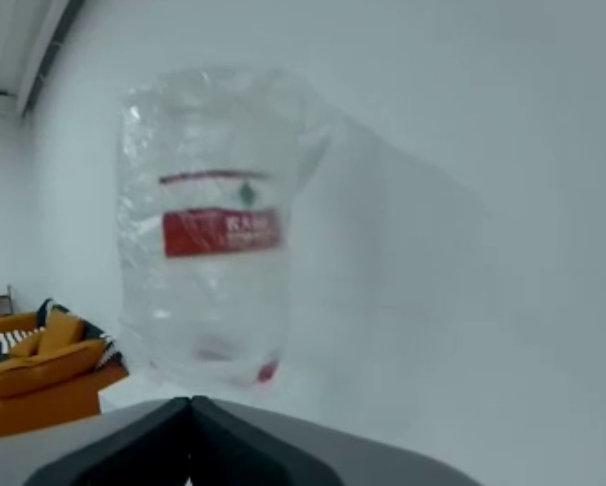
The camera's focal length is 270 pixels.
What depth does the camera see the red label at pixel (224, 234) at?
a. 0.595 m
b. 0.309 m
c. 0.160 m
b

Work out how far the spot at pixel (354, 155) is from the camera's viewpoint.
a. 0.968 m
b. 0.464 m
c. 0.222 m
b

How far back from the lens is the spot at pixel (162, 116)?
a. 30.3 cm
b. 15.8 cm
a

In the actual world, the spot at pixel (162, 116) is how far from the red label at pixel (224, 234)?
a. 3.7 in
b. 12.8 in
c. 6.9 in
c

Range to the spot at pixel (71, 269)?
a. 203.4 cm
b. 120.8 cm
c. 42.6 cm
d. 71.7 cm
b

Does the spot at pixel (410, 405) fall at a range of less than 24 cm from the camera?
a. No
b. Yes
a

